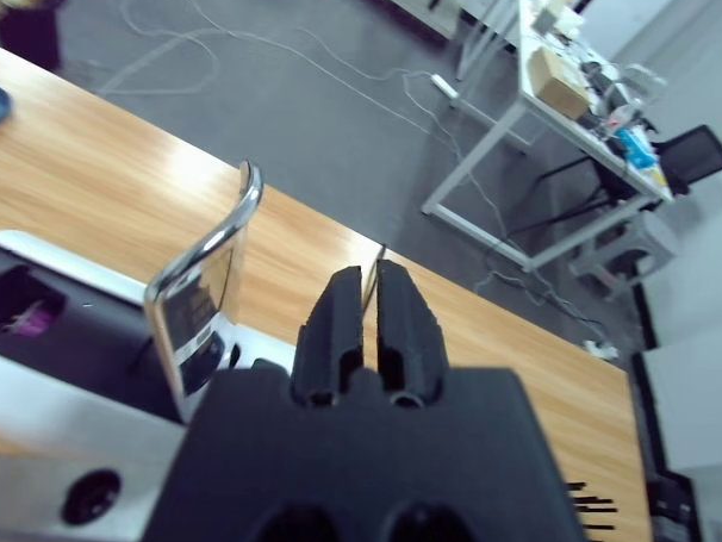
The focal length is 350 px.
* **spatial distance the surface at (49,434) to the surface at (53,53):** 1689mm
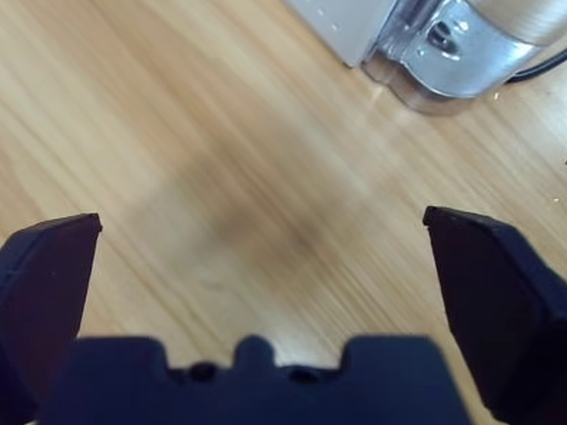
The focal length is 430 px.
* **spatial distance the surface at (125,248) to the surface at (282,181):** 100mm
